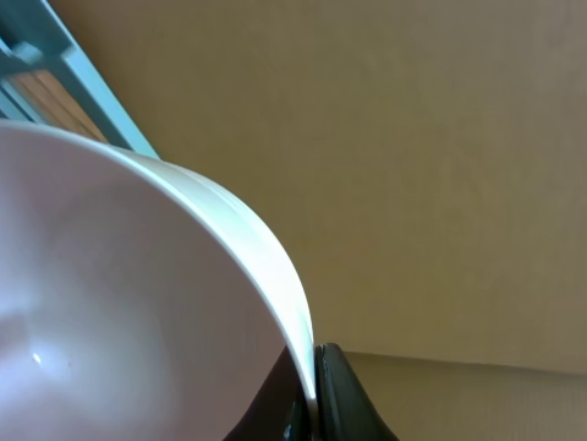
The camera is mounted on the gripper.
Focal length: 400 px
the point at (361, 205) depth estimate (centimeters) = 31.9
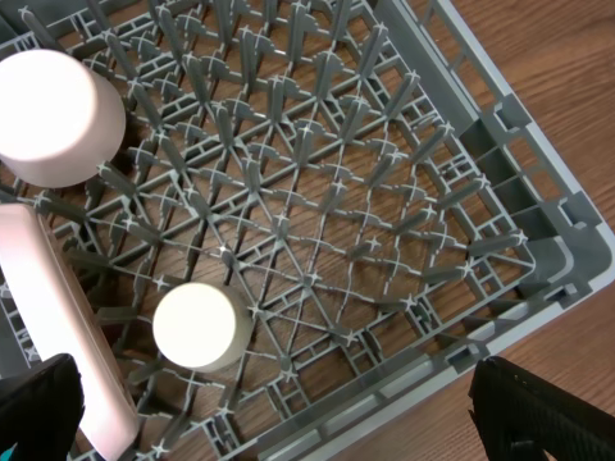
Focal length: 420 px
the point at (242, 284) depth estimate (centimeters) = 39.3
